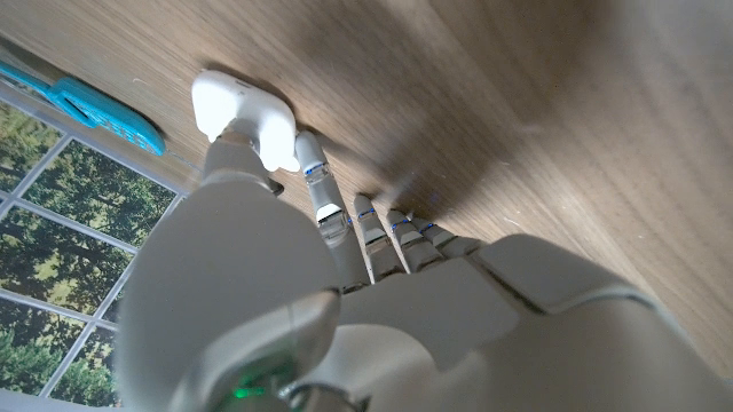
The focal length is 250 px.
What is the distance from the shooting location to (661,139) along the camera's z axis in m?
0.078

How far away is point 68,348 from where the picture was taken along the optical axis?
0.460m

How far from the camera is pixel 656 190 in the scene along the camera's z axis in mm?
94

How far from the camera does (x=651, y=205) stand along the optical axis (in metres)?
0.100
